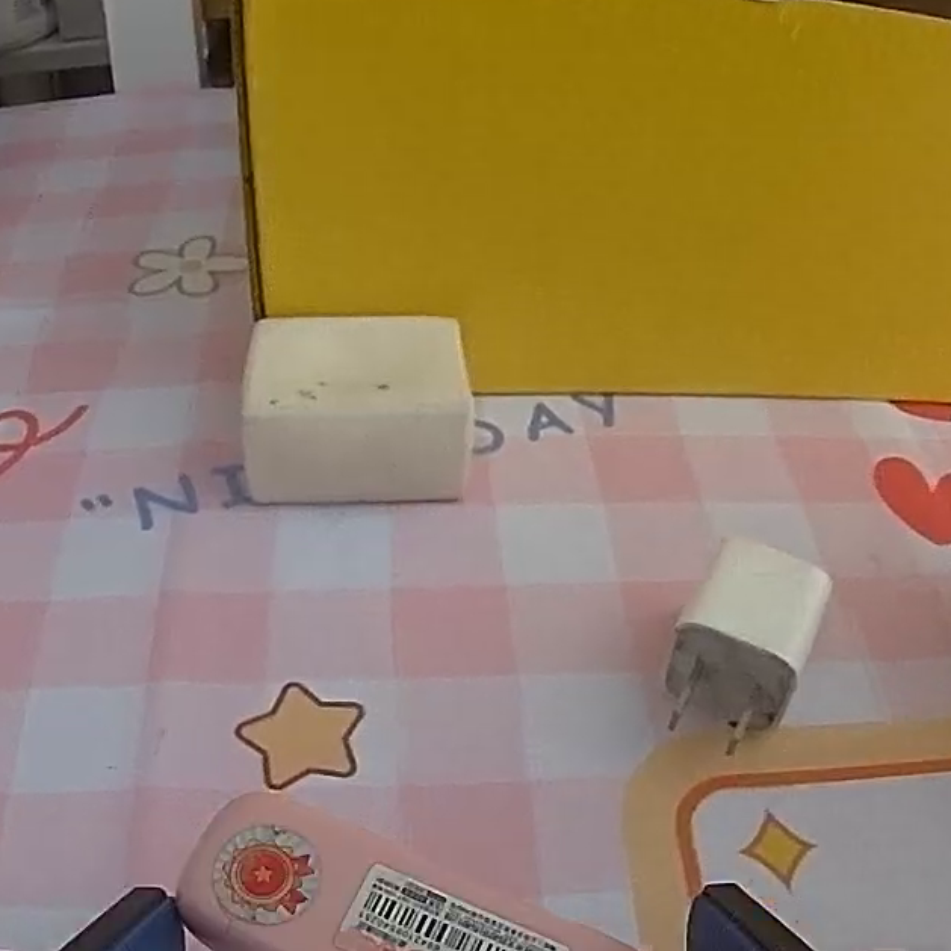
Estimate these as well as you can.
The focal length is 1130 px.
[request] Which of these is tinier in real life, the yellow cardboard box at <682, 197> or the small white plug charger?
[reply] the small white plug charger
[request] Is the white block at <357, 408> slimmer than 79 millimetres? Write 1 for yes and 0 for no.
[reply] 1
[request] When the small white plug charger is moved to the white block at <357, 408>, does it go right or left in the photo?
[reply] left
[request] Up or down: where is the yellow cardboard box at <682, 197> in the image relative to the white block at <357, 408>?
[reply] up
[request] The yellow cardboard box at <682, 197> doesn't move. Which way, right or left, does the white block at <357, 408> need to travel in the image to reach it?
[reply] right
